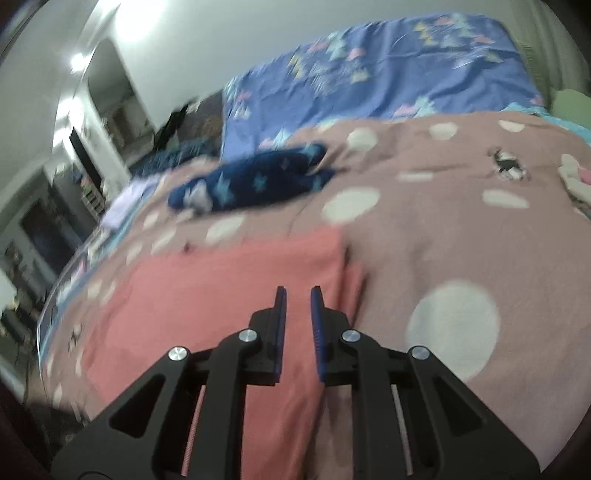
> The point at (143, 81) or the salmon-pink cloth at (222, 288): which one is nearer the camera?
The salmon-pink cloth at (222, 288).
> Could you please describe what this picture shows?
A black two-fingered gripper is held over a bed with a spotted cover, on which lie a coral-coloured cloth, a navy star-patterned item and a blue patterned cloth.
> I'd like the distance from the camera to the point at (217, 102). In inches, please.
41.5 inches.
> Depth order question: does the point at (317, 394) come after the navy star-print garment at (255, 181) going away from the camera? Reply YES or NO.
NO.
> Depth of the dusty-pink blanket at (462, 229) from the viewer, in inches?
6.8 inches.
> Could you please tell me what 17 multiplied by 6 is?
17 multiplied by 6 is 102.
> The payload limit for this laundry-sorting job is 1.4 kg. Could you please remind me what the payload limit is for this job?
It is 1.4 kg.
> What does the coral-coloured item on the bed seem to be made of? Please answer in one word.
Fabric
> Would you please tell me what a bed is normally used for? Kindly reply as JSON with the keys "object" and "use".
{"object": "bed", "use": "sleeping or resting"}
